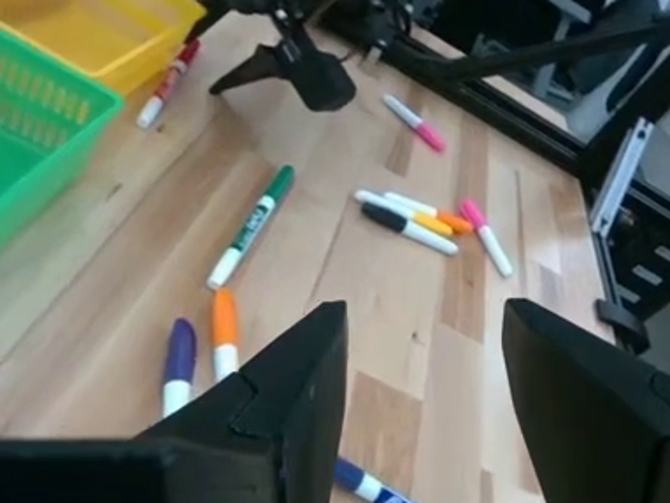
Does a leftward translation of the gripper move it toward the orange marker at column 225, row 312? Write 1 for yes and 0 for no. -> 1
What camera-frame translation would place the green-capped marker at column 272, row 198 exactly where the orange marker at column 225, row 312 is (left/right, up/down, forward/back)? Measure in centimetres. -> left 1.0 cm, then down 6.8 cm, then back 8.6 cm
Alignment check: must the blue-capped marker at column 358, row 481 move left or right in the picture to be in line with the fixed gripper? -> right
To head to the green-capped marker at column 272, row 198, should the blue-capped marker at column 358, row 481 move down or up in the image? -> up
